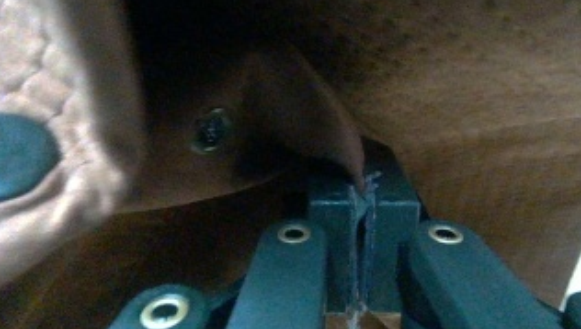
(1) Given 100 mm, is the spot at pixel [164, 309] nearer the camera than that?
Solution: Yes.
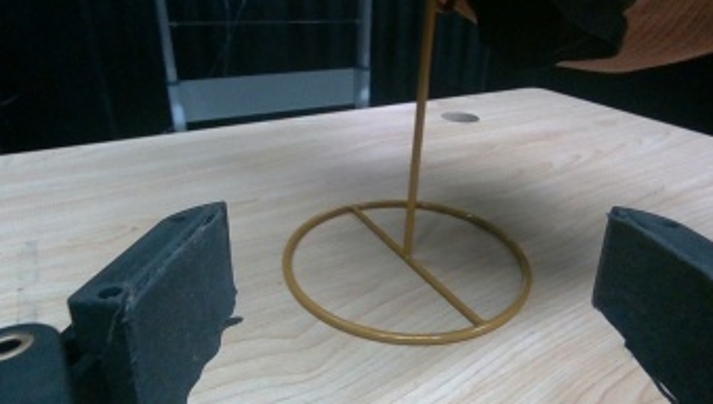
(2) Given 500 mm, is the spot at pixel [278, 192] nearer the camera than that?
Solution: Yes.
